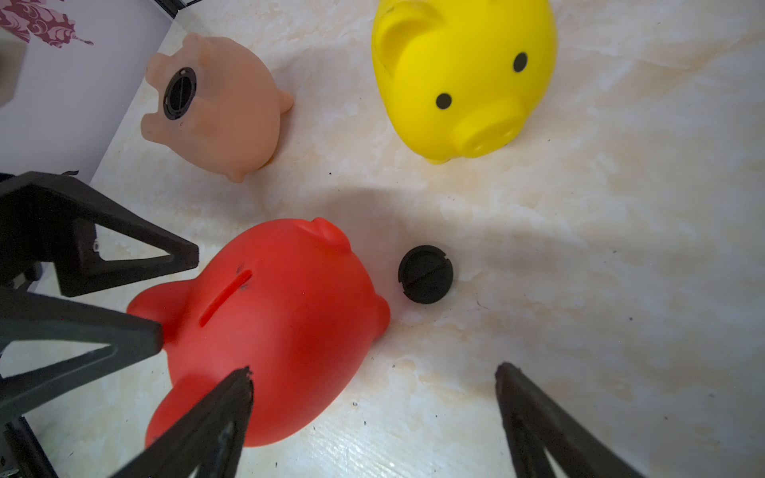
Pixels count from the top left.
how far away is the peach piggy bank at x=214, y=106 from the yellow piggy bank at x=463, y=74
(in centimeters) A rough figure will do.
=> My estimate is 19 centimeters.
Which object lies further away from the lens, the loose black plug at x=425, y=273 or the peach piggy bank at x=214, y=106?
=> The peach piggy bank sits farther back.
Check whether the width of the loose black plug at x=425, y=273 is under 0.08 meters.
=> Yep
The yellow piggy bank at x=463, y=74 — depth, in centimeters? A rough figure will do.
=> I'd estimate 13 centimeters.
